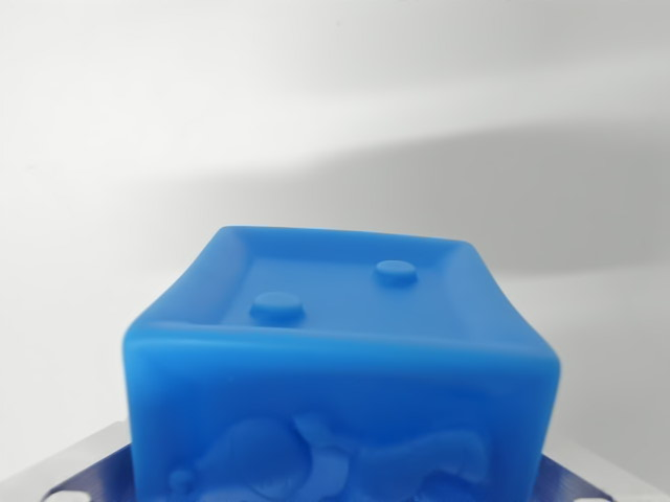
Estimate the distance between the camera and the surface at column 334, row 387. Roughly is fine. Answer in a sentence.
That's 70 mm.
How much more distant from the viewpoint is the surface at column 575, row 341 than the surface at column 225, row 461? Roughly is fine. Tell me briefly.
Around 157 mm deeper.
The surface at column 295, row 427 is how far from the camera? Roughly is fine. Tell me briefly.
72 mm, roughly.
depth from camera for the surface at column 81, row 237
Roughly is fine. Answer in a sentence.
I'd estimate 218 mm.
What's the distance from my viewpoint to the surface at column 427, row 82? Roughly is fine. Answer in a sentence.
The depth is 201 mm.
Find the real distance, not the image one, between the surface at column 334, row 387 and the surface at column 295, row 427. Roughly is fine. Tell me briefly.
Close to 8 mm.
Please give distance of the surface at column 427, row 82 from the surface at column 575, row 341. Roughly is fine. Tell me briefly.
About 128 mm, straight-line.
